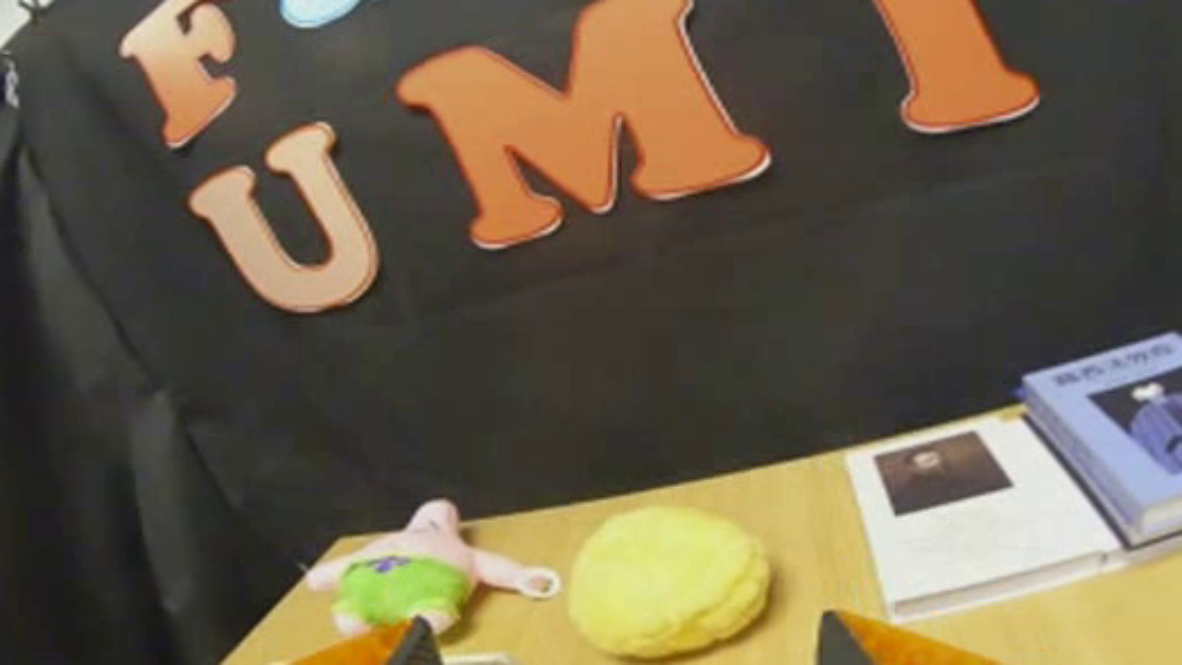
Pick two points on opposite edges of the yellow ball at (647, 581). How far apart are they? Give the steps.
Physical size ≈ 14.6 cm
Edges: (568, 592), (767, 567)
Apparent size = √((767 − 568)² + (592 − 567)²) = 201 px
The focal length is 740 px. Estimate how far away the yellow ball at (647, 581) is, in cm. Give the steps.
Distance = focal length × physical size / apparent size = 740 × 14.6 / 201 = 53.8 cm
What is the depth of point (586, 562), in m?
0.544
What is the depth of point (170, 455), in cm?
103.5
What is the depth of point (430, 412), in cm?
98.5
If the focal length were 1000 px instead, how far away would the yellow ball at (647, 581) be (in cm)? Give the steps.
Distance = focal length × physical size / apparent size = 1000 × 14.6 / 201 = 72.6 cm
